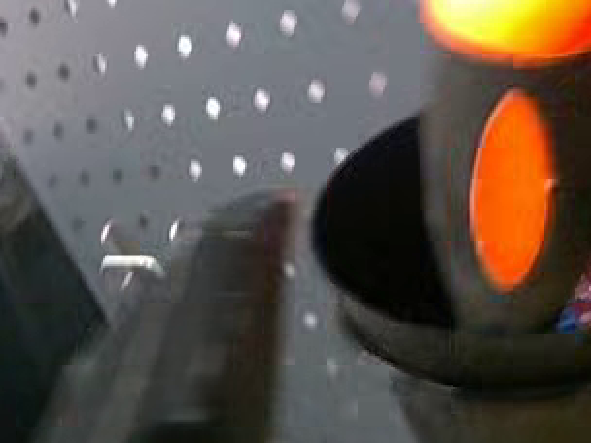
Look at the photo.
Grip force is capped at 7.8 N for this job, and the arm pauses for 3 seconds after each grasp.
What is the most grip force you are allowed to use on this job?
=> The grip force must not go above 7.8 N.
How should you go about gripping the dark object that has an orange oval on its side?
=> Close slowly and evenly around its sides, using only light force until the grip is steady.
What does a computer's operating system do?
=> It manages the computer's hardware and lets other programs run on it.
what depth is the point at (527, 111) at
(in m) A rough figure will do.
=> 0.09 meters.
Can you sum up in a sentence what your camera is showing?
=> A blurry close-up shows a dark object with bright orange parts on the right, a dark gripper finger at the lower left, and a grey perforated panel behind them.
